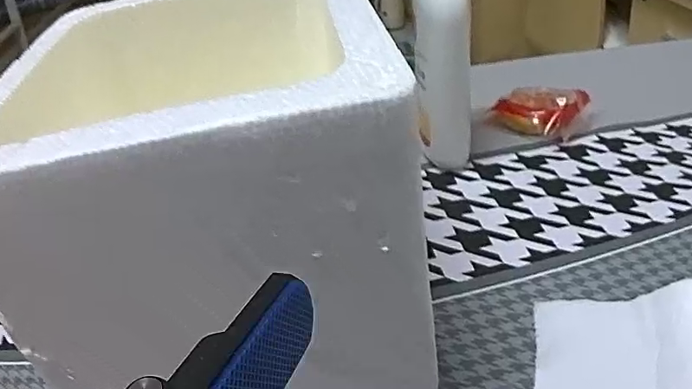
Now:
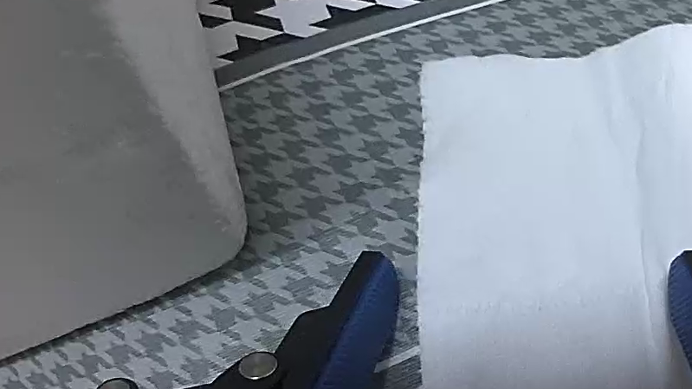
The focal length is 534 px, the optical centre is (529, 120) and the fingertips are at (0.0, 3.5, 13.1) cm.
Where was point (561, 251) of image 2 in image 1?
out of view
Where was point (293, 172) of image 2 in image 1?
[460, 362]
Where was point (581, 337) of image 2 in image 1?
out of view
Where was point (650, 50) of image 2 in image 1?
[670, 296]
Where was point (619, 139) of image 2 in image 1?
[649, 347]
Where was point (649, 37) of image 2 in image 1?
[670, 289]
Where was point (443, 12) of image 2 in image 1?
[545, 271]
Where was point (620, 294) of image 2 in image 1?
out of view
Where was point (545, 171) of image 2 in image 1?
[605, 366]
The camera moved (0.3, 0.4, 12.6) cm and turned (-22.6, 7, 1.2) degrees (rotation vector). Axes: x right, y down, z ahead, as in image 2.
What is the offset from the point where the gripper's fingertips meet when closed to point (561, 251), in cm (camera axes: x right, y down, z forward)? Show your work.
Match in image 1: out of view, so can't triangulate
Depth ≈ 13.4 cm
Right of the camera = (x − centre x) × depth / focal length = (561 − 529) × 13.4 / 534 = 0.8 cm
Down from the camera = (y − centre y) × depth / focal length = (251 − 120) × 13.4 / 534 = 3.3 cm
From the fingertips = (right, down, depth) − fingertips = (0.8, 3.3, 13.4) − (0.0, 3.5, 13.1) = (0.8, -0.2, 0.3) cm
Is that point where the fingertips would close? yes
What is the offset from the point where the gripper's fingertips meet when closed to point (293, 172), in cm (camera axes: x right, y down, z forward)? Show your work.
Match in image 1: (460, 362)
Lens distortion: too large to triangulate
Depth ≈ 14.1 cm
Right of the camera ≈ -6.7 cm
Down from the camera ≈ 1.5 cm
From the fingertips = (right, down, depth) − fingertips = (-6.7, 1.5, 14.1) − (0.0, 3.5, 13.1) = (-6.7, -2.0, 1.0) cm
Is that point where the fingertips would close? no
